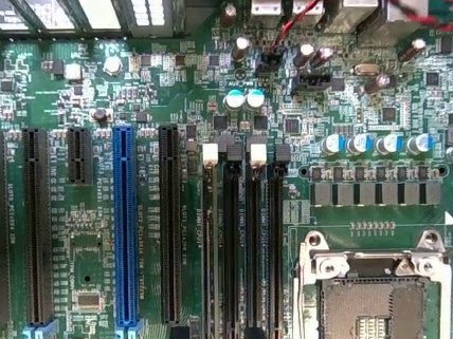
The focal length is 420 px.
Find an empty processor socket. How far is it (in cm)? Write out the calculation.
Position in the image: (372, 328)
Edges: (322, 330), (422, 334)
Apparent span = √((422 − 322)² + (334 − 330)²) = 100 px
True span ≈ 4.9 cm
Depth = focal length × true span / apparent span = 420 × 4.9 / 100 = 20.6 cm
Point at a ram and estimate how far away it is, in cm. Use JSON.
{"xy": [216, 282], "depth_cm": 19.6}
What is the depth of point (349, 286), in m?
0.196
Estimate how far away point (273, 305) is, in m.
0.196
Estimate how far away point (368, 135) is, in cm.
19.5
